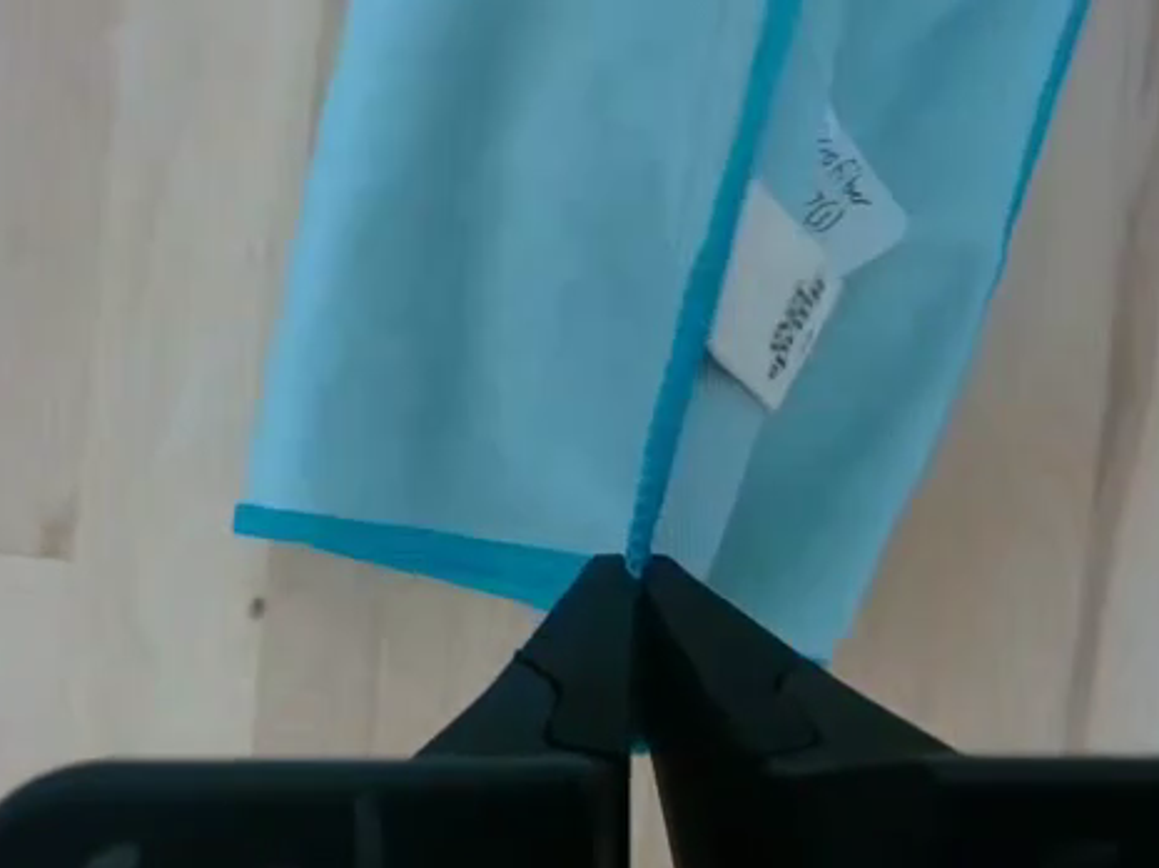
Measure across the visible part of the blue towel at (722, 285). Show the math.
Physical size ≈ 15.2 cm
Opposite edges: (306, 197), (974, 338)
Size in pixels = √((974 − 306)² + (338 − 197)²) = 683 px
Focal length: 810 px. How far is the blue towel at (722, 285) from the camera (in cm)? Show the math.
Distance = focal length × physical size ÷ size in pixels = 810 × 15.2 ÷ 683 = 18.0 cm
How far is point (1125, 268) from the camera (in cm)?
18.2
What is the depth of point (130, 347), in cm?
18.8
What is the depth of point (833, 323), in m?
0.178
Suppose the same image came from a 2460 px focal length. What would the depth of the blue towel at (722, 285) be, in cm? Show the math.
Distance = focal length × physical size ÷ size in pixels = 2460 × 15.2 ÷ 683 = 54.7 cm
